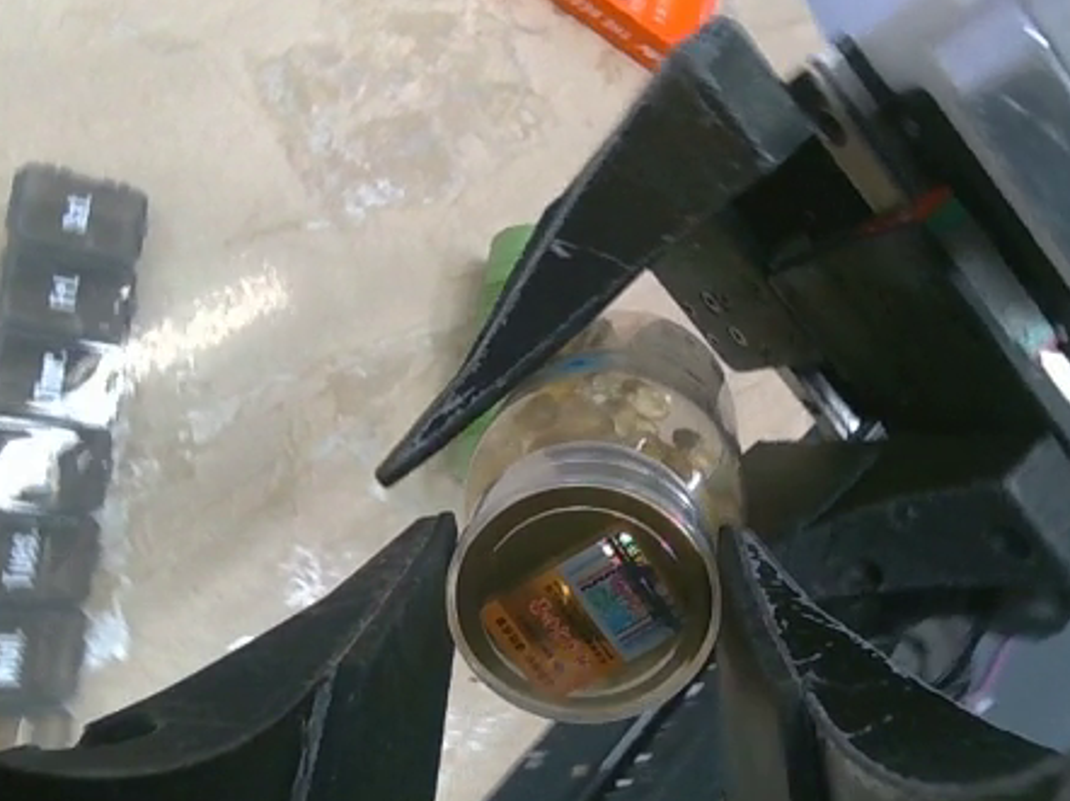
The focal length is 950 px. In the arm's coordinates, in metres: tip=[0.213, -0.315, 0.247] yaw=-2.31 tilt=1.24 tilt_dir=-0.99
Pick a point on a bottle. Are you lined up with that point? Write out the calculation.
Bottle: at (603, 480)
Going straight down, the gripper lands at: (212, 628)
Offset right in the picture ≈ -0.009 m (measured in the arm's xy plane; from this camera angle, the point appears right of the landing spot)
Offset up in the picture ≈ 0.007 m
Picture right, in the arm's axes = (cos(yaw), sin(yaw)) = (cos(-2.31), sin(-2.31)) = (-0.674, -0.739)
Picture up, in the arm's axes = (-sin(yaw), cos(yaw)) = (0.739, -0.674)
Move = offset right * picture right + offset up * picture up = -0.009 * (-0.674, -0.739) + 0.007 * (0.739, -0.674) = (0.011, 0.002) m
Target = tip + move = (0.213, -0.315) + (0.011, 0.002) = (0.224, -0.313) m
Distance to move = sqrt(0.011^2 + 0.002^2) = 0.011 m
Lined up (within 0.02 m)? 0.011 < 0.02, so yes
